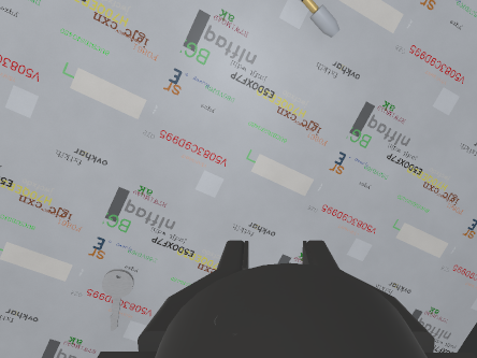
[INFO] the key vertical alignment error from the gripper's centerline, hand camera: Down by 10 cm.
[INFO] EE vertical move in image to aim at the plug: Up.
[INFO] remaining stroke from the gripper tips to the key: 11 cm.
[INFO] lateral correction for the plug: Right.
[INFO] the key offset from gripper (L/R): Left by 13 cm.
